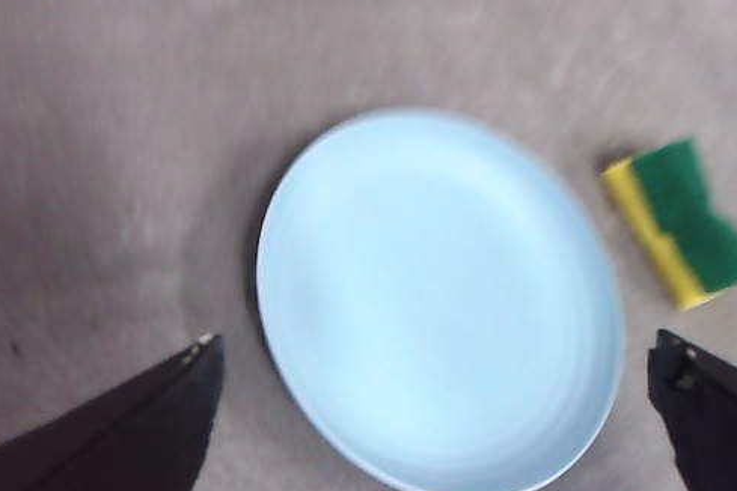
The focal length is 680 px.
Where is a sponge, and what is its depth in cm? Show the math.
Pixel: (703, 255)
Edges: (644, 154), (725, 288)
Apparent span = sqrt((725 - 644)**2 + (288 - 154)**2) = 157 px
Physical span ~ 9.7 cm
Distance = focal length * physical span / apparent span = 680 * 9.7 / 157 = 42.0 cm
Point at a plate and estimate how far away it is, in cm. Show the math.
Pixel: (442, 303)
Edges: (326, 135), (554, 477)
Apparent span = sqrt((554 - 326)**2 + (477 - 135)**2) = 411 px
Physical span ~ 20.2 cm
Distance = focal length * physical span / apparent span = 680 * 20.2 / 411 = 33.4 cm
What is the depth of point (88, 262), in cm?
29.2
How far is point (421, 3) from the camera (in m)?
0.454
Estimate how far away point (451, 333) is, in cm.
35.3
